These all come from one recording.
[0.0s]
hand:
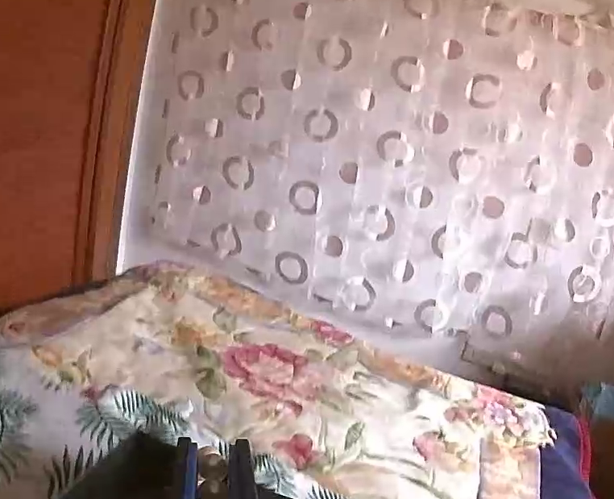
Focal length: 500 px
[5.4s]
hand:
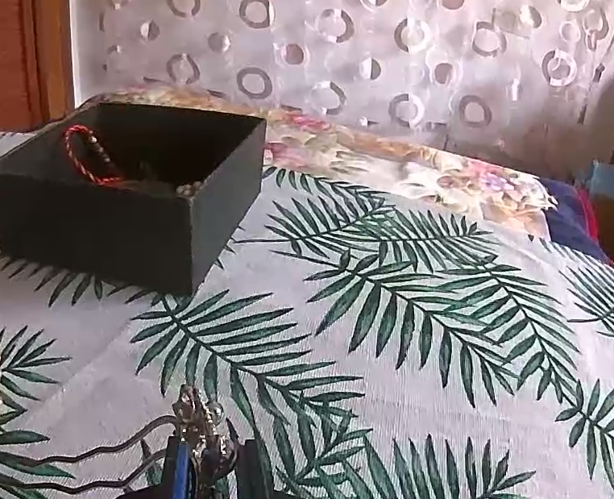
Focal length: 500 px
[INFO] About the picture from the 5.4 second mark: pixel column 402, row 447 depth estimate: 0.2 metres
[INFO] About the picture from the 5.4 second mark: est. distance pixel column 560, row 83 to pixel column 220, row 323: 2.1 metres
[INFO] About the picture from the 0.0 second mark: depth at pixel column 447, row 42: 1.9 metres
